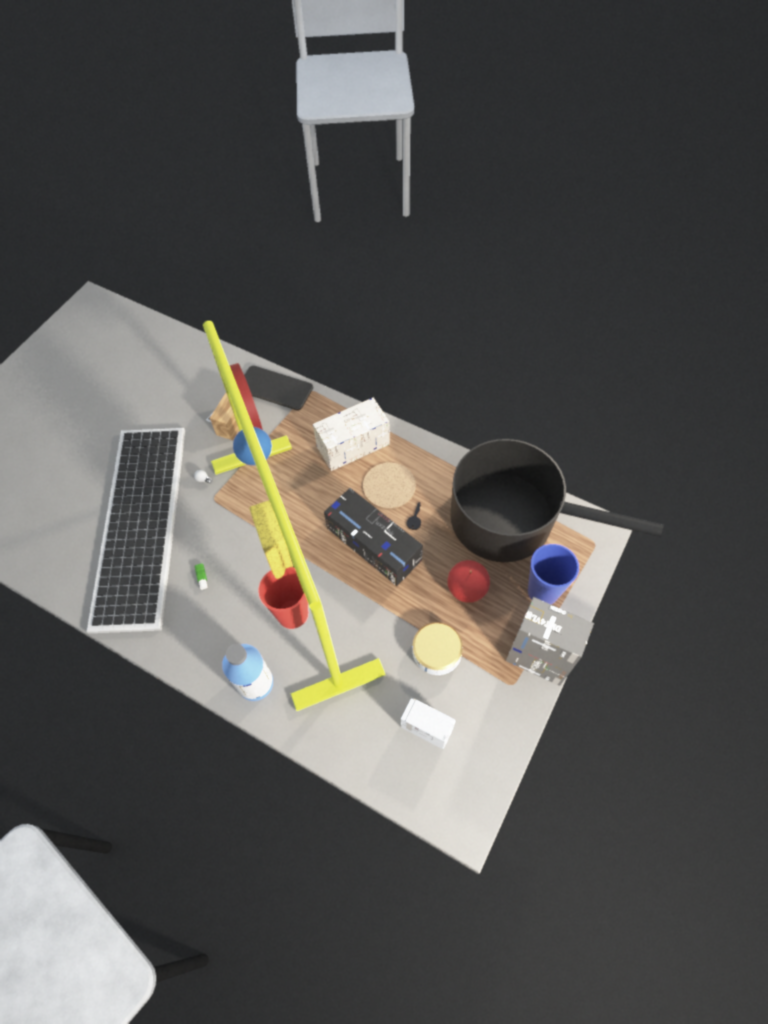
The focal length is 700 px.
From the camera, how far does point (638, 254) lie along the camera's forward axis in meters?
2.882

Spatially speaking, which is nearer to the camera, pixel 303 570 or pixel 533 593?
pixel 303 570

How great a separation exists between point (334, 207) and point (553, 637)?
254.8 centimetres

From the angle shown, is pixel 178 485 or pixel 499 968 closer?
pixel 178 485

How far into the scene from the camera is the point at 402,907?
1.776 metres

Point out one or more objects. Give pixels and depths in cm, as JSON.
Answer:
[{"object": "pot", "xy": [517, 501], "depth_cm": 136.2}]

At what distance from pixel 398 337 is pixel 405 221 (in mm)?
655

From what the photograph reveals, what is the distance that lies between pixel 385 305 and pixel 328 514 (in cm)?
170.4

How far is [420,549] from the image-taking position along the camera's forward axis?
49.48 inches

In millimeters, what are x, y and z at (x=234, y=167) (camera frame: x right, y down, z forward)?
(-680, -1568, 3208)

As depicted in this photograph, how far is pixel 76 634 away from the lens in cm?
214.4

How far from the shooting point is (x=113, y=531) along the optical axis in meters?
1.336

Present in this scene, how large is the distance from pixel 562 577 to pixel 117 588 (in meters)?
0.800

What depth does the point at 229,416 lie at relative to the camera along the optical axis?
55.49 inches

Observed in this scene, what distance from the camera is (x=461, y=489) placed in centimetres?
137.8

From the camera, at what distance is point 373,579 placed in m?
1.294

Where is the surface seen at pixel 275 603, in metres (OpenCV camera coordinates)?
(-0.165, 0.139, 1.070)

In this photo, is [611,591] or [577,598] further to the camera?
[611,591]
